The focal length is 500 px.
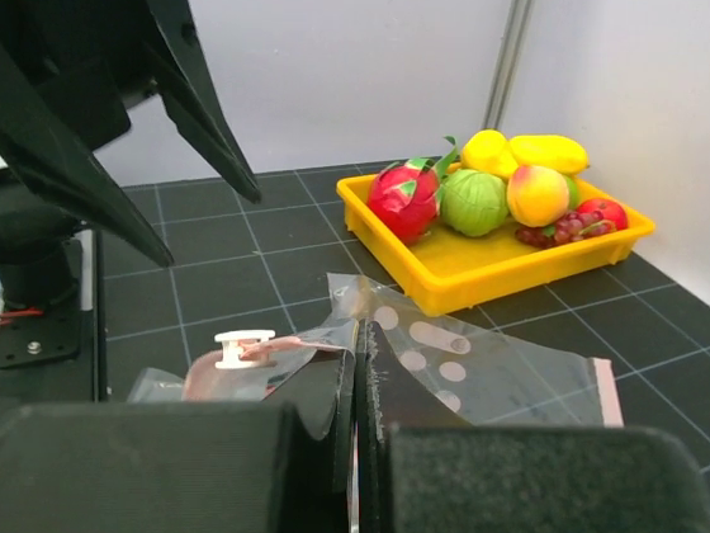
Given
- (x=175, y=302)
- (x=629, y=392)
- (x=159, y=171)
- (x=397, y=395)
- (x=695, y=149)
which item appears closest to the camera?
(x=397, y=395)

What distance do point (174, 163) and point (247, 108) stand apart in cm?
14.3

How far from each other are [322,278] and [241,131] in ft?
1.104

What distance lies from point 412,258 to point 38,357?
372 mm

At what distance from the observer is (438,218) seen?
72.3 cm

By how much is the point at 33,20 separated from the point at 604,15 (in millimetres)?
771

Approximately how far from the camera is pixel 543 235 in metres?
0.655

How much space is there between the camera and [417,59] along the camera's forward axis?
2.781 ft

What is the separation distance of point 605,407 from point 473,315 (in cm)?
16.4

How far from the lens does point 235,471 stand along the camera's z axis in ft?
0.117

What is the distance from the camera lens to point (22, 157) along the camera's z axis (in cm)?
20.1

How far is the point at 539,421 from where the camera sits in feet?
1.478

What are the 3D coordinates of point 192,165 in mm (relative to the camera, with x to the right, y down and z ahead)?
(-258, -160, 794)

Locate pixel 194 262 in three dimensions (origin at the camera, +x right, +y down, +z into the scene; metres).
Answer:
(-0.193, -0.005, 0.601)

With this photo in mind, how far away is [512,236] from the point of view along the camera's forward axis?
70.2 cm

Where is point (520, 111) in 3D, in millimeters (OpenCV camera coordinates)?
(307, -288, 916)

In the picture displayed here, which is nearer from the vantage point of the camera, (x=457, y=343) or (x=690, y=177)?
(x=457, y=343)

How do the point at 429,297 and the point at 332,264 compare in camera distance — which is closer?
the point at 429,297

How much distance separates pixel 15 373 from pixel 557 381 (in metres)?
0.510

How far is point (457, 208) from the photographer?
0.652m

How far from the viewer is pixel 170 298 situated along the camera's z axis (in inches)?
21.44

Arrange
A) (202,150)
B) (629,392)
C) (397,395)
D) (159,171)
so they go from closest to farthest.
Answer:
(397,395) → (202,150) → (629,392) → (159,171)

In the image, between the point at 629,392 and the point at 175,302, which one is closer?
the point at 629,392
